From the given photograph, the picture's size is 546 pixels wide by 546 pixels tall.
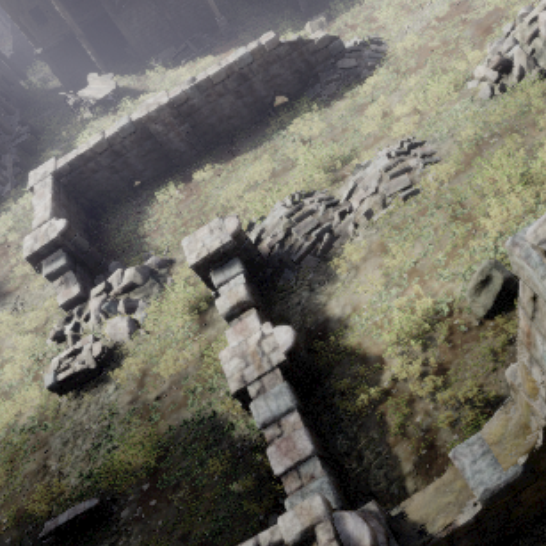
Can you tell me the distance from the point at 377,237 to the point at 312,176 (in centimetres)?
502

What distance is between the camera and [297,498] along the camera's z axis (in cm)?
904

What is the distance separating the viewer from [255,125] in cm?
2425

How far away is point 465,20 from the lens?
2100 centimetres

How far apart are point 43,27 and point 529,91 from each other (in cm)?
3157

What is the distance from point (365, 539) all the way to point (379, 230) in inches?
377

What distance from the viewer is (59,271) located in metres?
19.5

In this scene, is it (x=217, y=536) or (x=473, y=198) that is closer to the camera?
(x=217, y=536)

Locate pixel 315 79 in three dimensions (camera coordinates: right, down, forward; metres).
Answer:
(1.95, -7.86, 24.06)

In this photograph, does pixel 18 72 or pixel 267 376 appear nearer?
pixel 267 376

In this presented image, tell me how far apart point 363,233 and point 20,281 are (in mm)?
14022

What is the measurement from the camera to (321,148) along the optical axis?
20.2m

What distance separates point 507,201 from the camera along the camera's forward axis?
12346mm

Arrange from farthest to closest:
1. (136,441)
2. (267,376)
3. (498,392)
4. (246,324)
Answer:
(136,441)
(246,324)
(267,376)
(498,392)

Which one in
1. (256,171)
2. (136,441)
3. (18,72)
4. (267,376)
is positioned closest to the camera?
(267,376)

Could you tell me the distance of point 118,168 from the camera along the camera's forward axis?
24171 millimetres

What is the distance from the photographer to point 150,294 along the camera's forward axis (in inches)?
717

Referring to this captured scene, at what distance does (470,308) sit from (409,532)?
5.24m

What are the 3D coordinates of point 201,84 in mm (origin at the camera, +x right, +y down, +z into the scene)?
(-2455, -7071, 23119)

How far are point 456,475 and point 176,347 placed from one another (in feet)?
33.2

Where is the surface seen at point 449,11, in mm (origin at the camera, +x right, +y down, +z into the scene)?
(7114, -10327, 22558)

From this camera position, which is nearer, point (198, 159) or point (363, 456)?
point (363, 456)

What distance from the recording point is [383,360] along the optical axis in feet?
38.1
